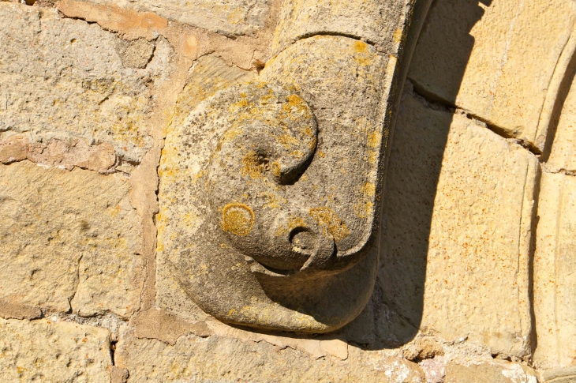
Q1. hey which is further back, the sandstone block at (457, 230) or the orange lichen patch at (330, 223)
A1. The sandstone block is the more distant one.

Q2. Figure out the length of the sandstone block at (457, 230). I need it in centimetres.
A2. 29.7 centimetres.

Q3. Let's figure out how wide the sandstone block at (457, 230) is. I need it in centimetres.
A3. The sandstone block at (457, 230): about 19.3 centimetres.

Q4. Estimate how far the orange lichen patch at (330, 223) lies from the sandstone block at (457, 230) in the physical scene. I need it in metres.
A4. It's about 0.276 metres.

